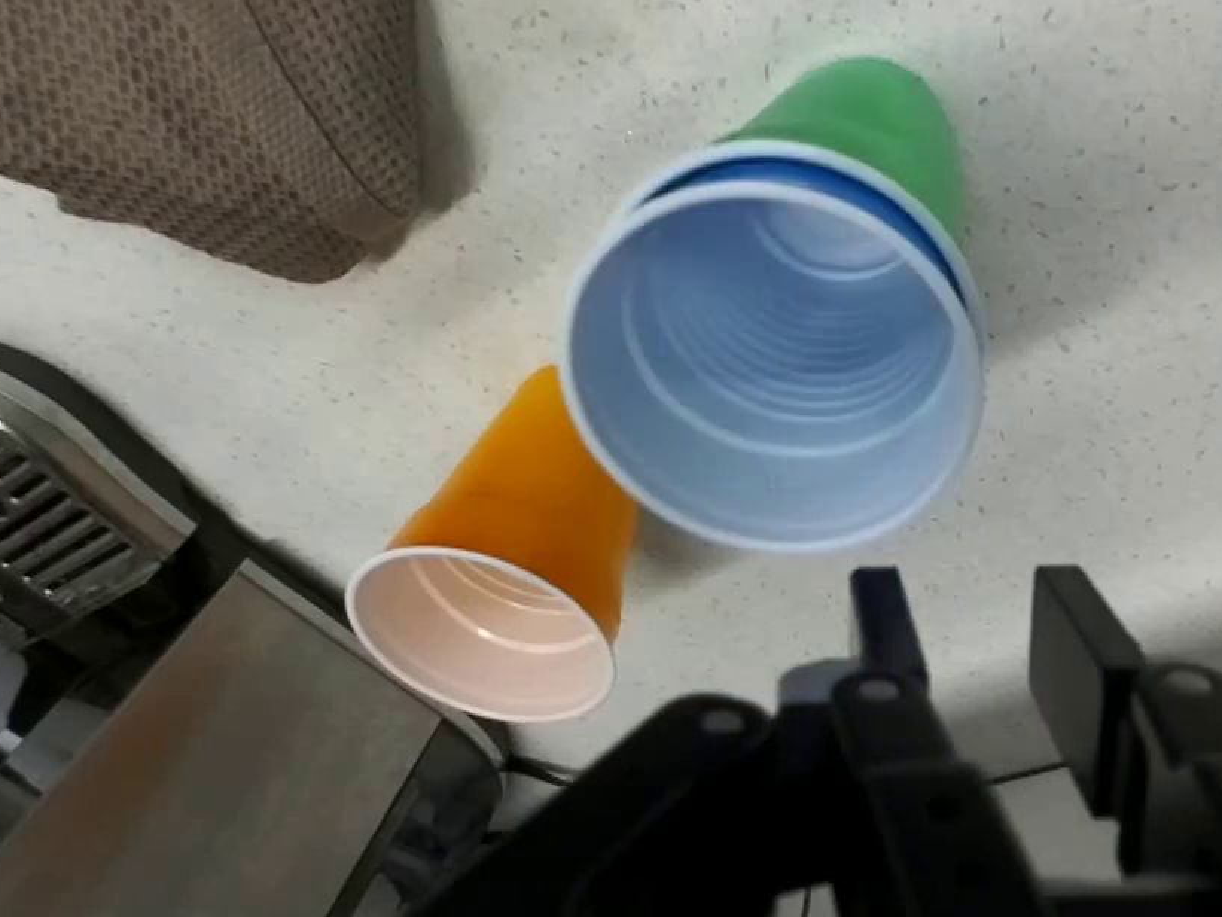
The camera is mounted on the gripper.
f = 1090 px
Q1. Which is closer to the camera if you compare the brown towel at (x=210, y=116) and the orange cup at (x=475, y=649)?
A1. the brown towel

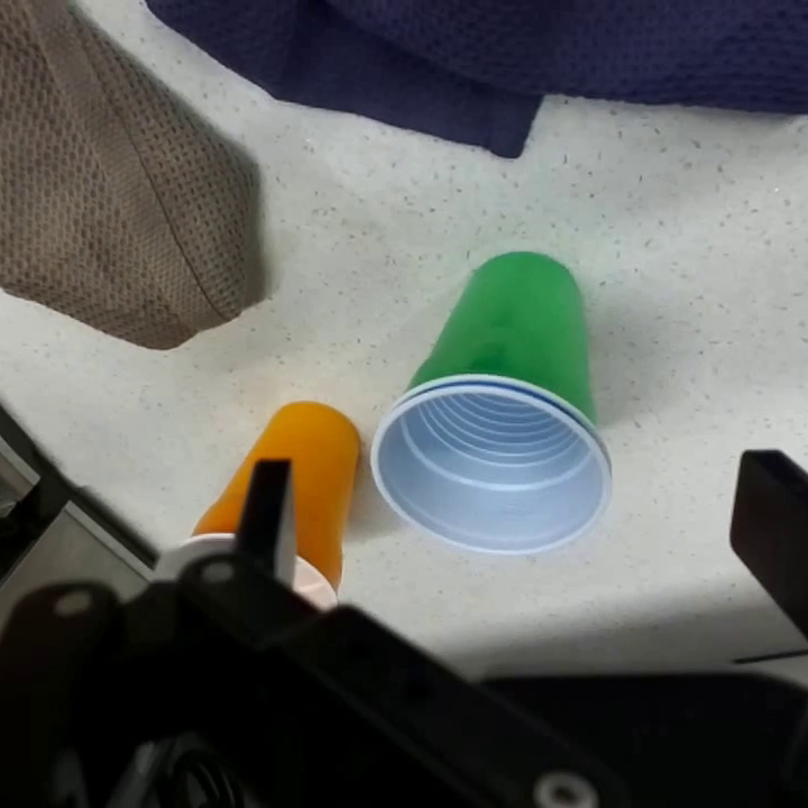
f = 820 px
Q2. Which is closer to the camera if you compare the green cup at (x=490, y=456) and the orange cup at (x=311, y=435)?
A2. the green cup

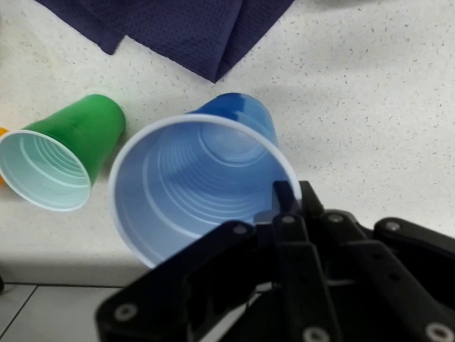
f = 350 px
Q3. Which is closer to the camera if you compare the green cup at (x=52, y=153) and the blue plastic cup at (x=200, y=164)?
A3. the blue plastic cup

